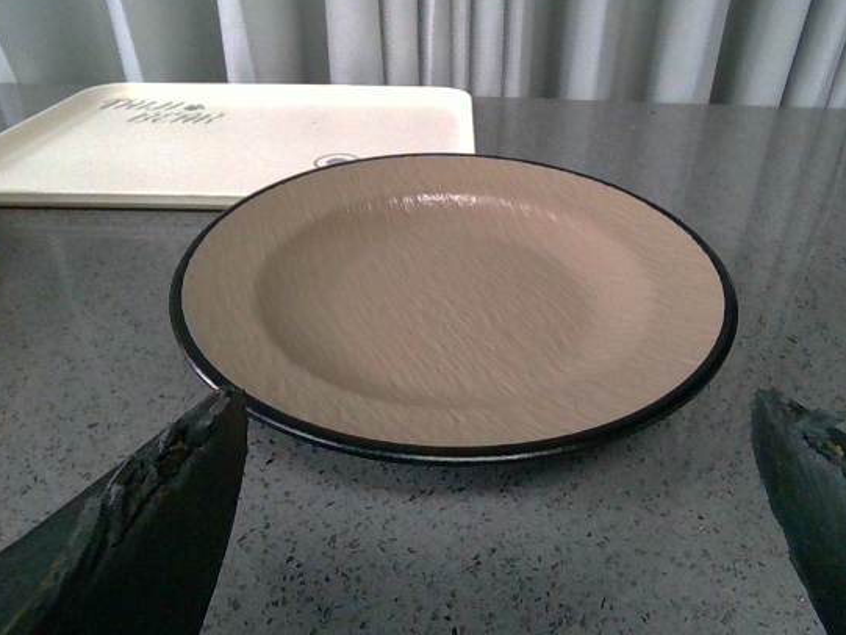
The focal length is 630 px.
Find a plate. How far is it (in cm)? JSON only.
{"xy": [451, 297], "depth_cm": 29.3}
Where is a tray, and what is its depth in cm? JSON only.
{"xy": [233, 143], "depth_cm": 52.0}
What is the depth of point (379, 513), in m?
0.208
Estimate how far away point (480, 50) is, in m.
0.633
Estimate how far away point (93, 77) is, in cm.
71.2
